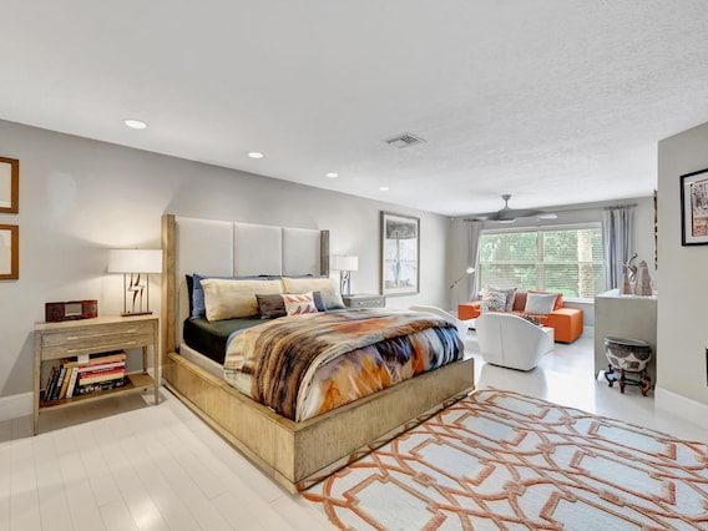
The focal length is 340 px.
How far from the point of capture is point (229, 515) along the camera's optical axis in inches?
67.8

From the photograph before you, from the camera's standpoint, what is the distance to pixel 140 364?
11.0ft

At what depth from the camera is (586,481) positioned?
2.08 meters

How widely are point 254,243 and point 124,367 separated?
1.88 metres

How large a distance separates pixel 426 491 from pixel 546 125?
2.82 metres

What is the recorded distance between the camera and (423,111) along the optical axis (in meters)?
2.58

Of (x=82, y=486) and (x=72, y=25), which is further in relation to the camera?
(x=82, y=486)

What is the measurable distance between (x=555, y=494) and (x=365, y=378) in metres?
1.22

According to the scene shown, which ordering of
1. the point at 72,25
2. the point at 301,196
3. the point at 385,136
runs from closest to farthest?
1. the point at 72,25
2. the point at 385,136
3. the point at 301,196

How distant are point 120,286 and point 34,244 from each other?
73 cm

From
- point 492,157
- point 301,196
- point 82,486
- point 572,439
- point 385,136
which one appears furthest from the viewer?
point 301,196

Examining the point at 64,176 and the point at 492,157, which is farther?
the point at 492,157

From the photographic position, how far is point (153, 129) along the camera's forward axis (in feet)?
9.30

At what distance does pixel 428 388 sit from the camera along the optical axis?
2.85 m

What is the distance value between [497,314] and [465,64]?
2.96 metres

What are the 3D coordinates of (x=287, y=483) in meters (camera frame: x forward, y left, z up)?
(1.90, 0.38, -1.22)

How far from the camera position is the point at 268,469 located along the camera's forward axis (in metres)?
2.03

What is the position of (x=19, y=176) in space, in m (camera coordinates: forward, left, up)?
(2.69, 2.76, 0.73)

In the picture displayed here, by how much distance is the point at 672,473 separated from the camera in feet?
7.14

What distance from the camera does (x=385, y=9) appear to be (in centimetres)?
153

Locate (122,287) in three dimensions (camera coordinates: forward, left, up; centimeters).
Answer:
(325, 227, -21)

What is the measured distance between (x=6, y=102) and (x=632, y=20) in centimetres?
386

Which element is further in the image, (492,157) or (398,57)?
(492,157)
